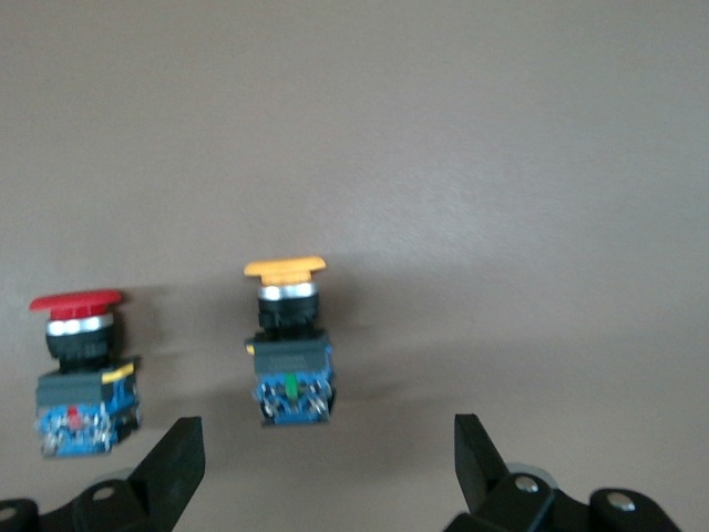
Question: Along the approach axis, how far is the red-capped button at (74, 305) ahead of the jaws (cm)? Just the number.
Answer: 4.5

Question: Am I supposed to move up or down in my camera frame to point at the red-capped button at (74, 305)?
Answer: up

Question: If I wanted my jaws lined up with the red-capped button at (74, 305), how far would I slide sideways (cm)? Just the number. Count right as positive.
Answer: -12.3

